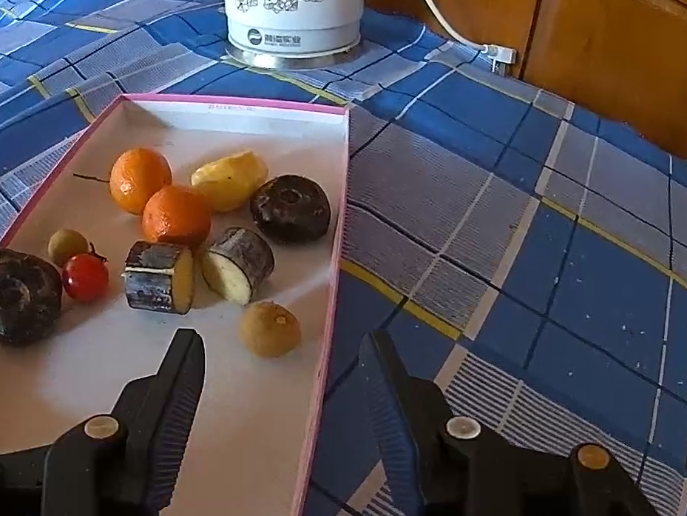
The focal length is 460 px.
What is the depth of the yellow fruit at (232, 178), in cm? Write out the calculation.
Actual size: about 3.0 cm
Edges: (215, 160), (249, 197)
Size in the image = sqrt((249 - 215)^2 + (197 - 160)^2) = 50 px
Distance = focal length * actual size / size in the image = 460 * 3.0 / 50 = 27.6 cm
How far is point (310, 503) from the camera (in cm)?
16.3
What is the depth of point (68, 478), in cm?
6.0
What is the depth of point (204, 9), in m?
0.564
